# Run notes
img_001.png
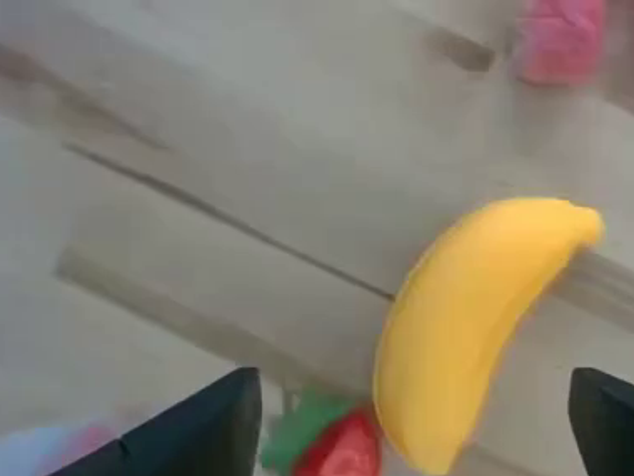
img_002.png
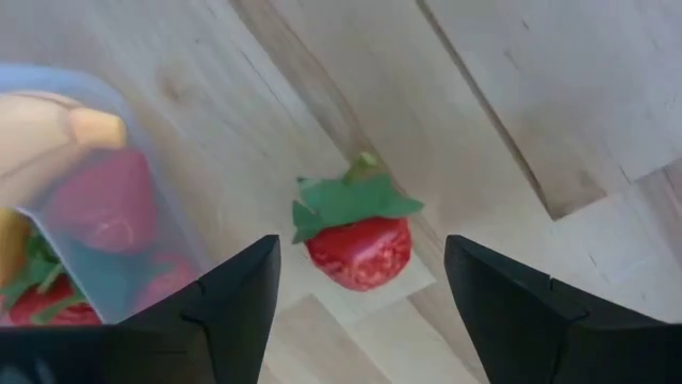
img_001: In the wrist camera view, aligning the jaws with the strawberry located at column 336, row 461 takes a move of 2 centimeters to the left and 5 centimeters down.
